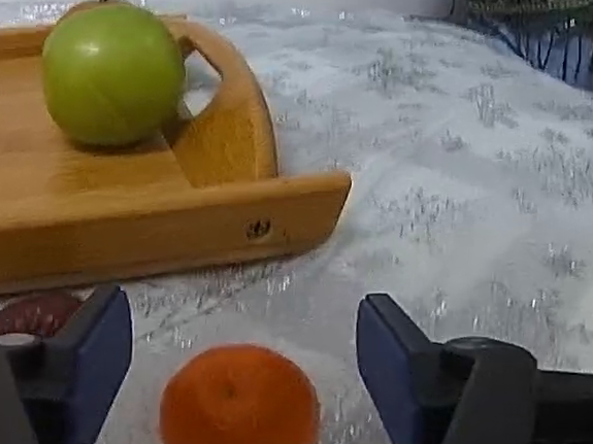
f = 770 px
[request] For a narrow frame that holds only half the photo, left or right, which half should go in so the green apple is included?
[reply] left
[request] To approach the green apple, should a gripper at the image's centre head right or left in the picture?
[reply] left
